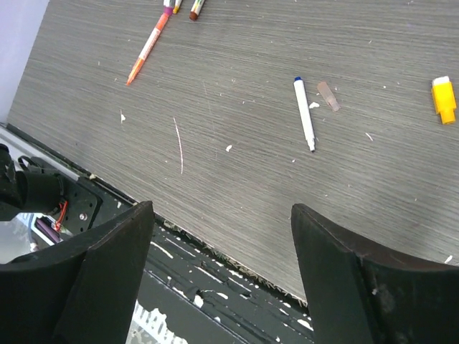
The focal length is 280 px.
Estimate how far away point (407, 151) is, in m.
0.257
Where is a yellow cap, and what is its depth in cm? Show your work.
Position in the image: (442, 86)
Opposite edges: (439, 77), (449, 123)
Span in pixels = sqrt((449 - 439)**2 + (123 - 77)**2) = 47 px
True span ~ 4.2 cm
Distance from the camera = focal length * true span / span in pixels = 280 * 4.2 / 47 = 25.0 cm
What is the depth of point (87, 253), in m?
0.081
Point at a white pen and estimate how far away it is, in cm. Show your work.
Position in the image: (298, 85)
Opposite edges: (297, 77), (312, 151)
Span in pixels = sqrt((312 - 297)**2 + (151 - 77)**2) = 76 px
True span ~ 8.3 cm
Distance from the camera = focal length * true span / span in pixels = 280 * 8.3 / 76 = 30.6 cm
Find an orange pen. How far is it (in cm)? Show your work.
Position in the image: (160, 25)
Opposite edges: (127, 84), (166, 14)
Span in pixels = sqrt((166 - 127)**2 + (84 - 14)**2) = 80 px
True span ~ 11.5 cm
Distance from the camera = focal length * true span / span in pixels = 280 * 11.5 / 80 = 40.2 cm
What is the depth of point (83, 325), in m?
0.078
